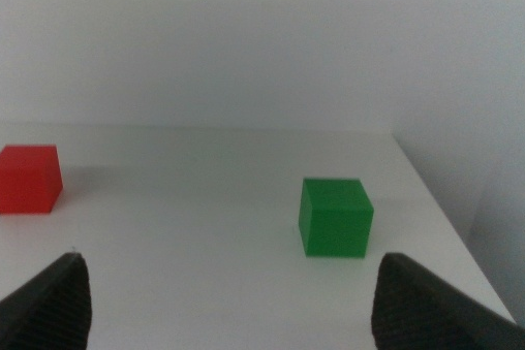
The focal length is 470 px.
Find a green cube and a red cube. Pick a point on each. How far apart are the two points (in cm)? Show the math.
Green cube: at (336, 218), depth ≈ 37.5 cm
Red cube: at (25, 180), depth ≈ 43.4 cm
Difference across the image ≈ 27.3 cm
Depth difference = 43.4 - 37.5 = 5.9 cm
Distance = √(difference across the image² + depth difference²) = √(27.3² + 5.9²) = 27.9 cm
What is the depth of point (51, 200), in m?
0.46
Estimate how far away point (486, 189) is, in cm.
64.9
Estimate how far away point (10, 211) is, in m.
0.45
